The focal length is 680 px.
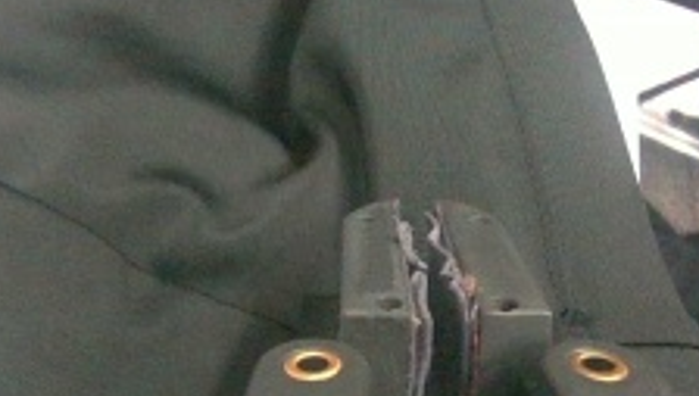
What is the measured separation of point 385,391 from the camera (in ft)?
0.256

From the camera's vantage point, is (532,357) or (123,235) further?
(123,235)

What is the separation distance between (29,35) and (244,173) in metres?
0.052

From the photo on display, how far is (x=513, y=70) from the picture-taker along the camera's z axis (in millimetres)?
168

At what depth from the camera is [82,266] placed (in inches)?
4.16

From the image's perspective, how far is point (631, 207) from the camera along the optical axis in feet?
0.510

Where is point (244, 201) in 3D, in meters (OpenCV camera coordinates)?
(-0.021, 0.001, 0.135)

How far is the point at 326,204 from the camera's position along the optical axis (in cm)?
13.8

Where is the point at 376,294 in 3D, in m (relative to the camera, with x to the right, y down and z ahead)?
(0.003, 0.012, 0.081)

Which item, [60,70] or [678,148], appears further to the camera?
[678,148]

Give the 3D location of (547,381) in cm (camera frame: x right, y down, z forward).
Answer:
(2.0, 1.9, 6.8)

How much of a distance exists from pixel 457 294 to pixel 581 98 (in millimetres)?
105

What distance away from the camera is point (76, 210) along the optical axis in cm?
11.2

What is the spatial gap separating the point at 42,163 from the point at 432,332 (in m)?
0.074

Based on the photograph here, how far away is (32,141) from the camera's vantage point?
11.9 cm

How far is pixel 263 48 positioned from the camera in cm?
17.2

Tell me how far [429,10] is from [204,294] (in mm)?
98

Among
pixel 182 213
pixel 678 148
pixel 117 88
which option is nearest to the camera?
pixel 182 213

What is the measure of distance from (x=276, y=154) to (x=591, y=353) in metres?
0.096

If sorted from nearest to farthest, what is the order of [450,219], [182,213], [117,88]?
1. [450,219]
2. [182,213]
3. [117,88]

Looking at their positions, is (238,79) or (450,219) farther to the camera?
(238,79)

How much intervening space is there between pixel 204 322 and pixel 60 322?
0.072 ft

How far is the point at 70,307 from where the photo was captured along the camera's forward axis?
10.0 centimetres
